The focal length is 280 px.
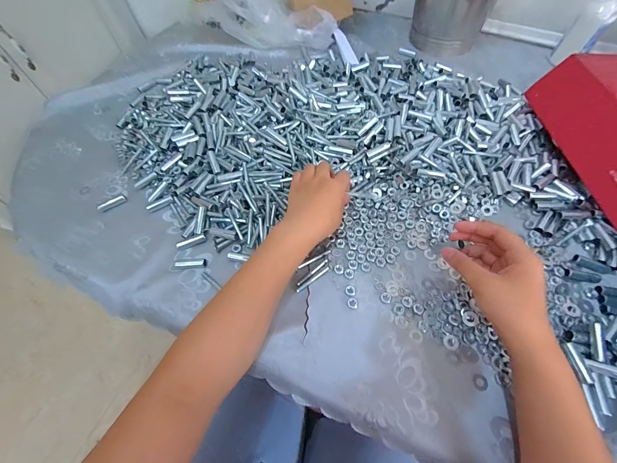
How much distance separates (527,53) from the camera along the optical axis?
2.033 ft

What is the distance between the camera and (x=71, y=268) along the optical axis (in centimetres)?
37.5

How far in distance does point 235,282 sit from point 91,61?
134.8 cm

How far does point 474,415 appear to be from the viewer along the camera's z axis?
28.6cm

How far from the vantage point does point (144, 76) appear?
59.7 centimetres

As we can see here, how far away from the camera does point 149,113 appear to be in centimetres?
50.6

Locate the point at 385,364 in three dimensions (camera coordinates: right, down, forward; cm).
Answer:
(8.7, 14.9, 30.9)

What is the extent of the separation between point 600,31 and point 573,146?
0.998ft

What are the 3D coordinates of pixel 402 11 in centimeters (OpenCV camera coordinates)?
(25.0, -58.5, 73.3)

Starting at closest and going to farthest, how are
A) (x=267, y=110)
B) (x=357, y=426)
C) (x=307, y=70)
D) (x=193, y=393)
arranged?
(x=193, y=393)
(x=357, y=426)
(x=267, y=110)
(x=307, y=70)

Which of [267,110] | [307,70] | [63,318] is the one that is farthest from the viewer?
[63,318]

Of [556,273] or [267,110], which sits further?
[267,110]

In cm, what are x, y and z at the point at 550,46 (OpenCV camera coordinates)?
(54.1, -41.4, 61.6)

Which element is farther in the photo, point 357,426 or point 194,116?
point 194,116

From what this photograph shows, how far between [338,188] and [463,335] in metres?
0.23

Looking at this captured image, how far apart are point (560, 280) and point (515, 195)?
13.5cm

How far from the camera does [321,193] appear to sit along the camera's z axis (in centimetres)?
34.1

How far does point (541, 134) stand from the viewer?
18.79 inches

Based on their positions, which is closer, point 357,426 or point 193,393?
point 193,393

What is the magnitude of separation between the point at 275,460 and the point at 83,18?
151.5 centimetres

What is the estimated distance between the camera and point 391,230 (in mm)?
392

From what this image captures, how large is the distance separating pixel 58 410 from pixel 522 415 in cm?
142.7

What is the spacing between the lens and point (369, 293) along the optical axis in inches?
13.75
